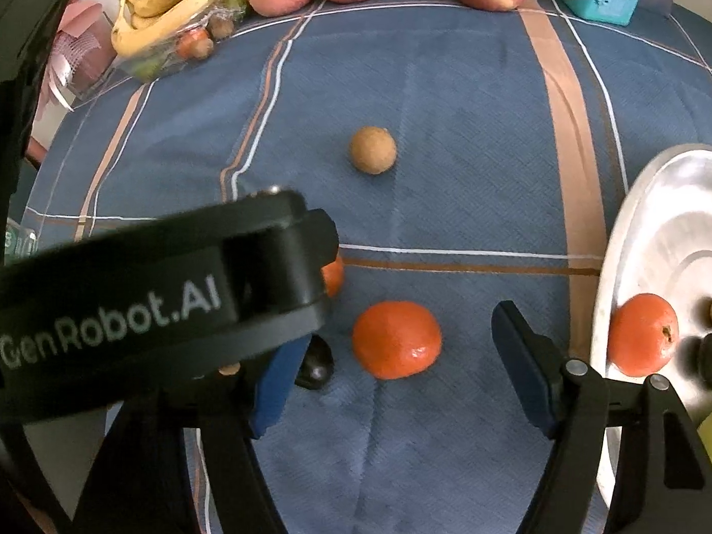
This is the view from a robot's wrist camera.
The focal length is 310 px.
How far is the small brown fruit at (374, 151) from where the picture was taken? No need to be exact. Tell me briefly. Roughly 16 centimetres from the viewpoint.
Taking depth into account, what's the distance between the tangerine at (396, 337) and the small brown fruit at (374, 151)? No need to be exact. Tell me briefly. Somewhere around 9 centimetres.
Give me the range from the camera to the tangerine at (396, 337). No need to be exact. Answer in a sentence. The tangerine at (396, 337) sits about 12 centimetres away.
In this image, is the small brown fruit at (374, 151) narrower than 5.5 centimetres? Write 1 for yes and 0 for no. 1
